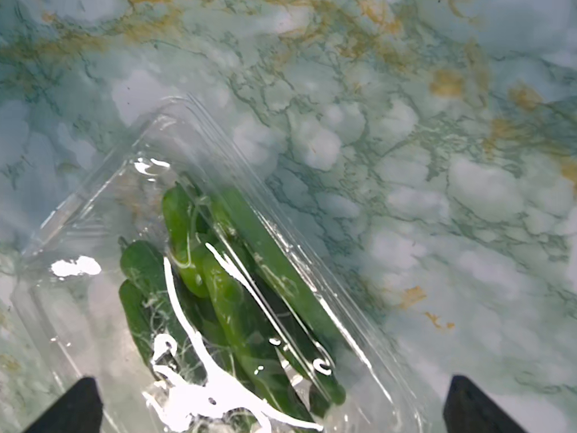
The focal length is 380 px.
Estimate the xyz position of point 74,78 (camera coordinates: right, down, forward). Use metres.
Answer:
(-0.145, -0.088, 0.242)

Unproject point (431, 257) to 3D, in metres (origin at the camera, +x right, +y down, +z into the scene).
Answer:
(0.071, 0.018, 0.203)

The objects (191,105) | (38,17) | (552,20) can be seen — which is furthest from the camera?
(38,17)

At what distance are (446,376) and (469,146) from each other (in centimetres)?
10.7

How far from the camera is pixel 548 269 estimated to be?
0.632 ft

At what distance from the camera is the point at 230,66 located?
21.9 cm

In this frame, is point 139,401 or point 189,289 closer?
point 189,289

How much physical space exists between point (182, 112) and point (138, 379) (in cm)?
15.7

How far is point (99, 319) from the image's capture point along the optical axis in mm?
245

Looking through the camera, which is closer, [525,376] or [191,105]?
[525,376]

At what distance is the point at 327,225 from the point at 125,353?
0.487 ft

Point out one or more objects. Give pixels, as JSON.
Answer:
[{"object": "clear thin-plastic clamshell box", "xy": [77, 224]}]

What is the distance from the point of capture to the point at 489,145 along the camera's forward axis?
194mm

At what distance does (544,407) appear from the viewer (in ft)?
0.646

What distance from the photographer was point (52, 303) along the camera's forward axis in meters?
0.252

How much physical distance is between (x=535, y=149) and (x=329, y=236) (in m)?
0.105

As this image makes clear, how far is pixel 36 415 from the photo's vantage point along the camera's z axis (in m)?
0.260

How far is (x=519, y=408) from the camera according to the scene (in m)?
0.199
